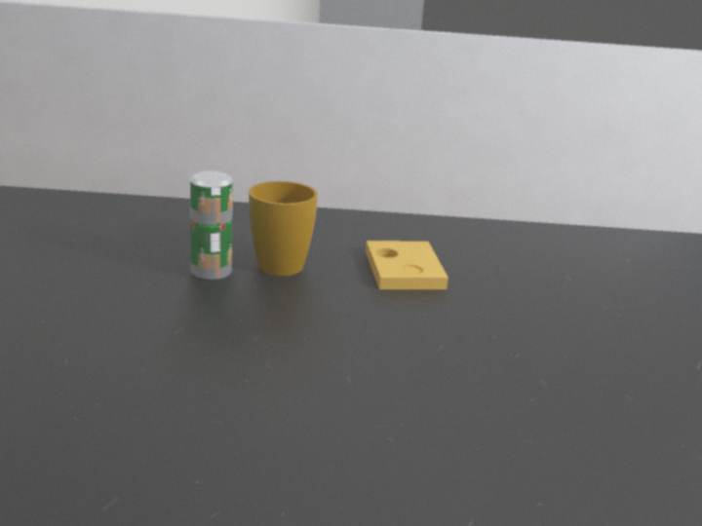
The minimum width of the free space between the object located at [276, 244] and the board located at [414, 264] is 8.9 centimetres.
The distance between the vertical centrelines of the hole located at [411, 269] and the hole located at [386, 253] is 5.9 centimetres.
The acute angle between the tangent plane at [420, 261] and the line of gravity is 89 deg.
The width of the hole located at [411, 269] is 3.3 centimetres.
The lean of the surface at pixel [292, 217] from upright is 4 deg.
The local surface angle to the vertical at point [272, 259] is 12 deg.
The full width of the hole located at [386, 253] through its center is 3.3 centimetres.
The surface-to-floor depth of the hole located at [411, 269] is 0.3 centimetres.
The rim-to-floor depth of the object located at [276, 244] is 10.2 centimetres.
